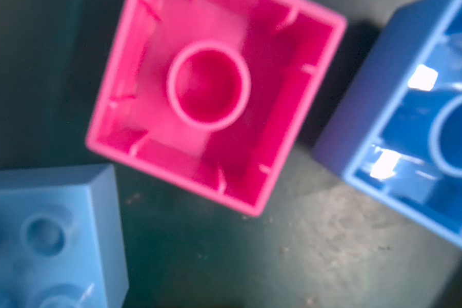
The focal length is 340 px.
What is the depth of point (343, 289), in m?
0.088
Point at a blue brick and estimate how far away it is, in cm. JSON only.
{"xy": [31, 248], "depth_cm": 6.4}
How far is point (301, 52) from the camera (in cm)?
6.7
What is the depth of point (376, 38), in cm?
7.2
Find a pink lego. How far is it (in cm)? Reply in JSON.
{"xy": [236, 21], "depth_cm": 7.2}
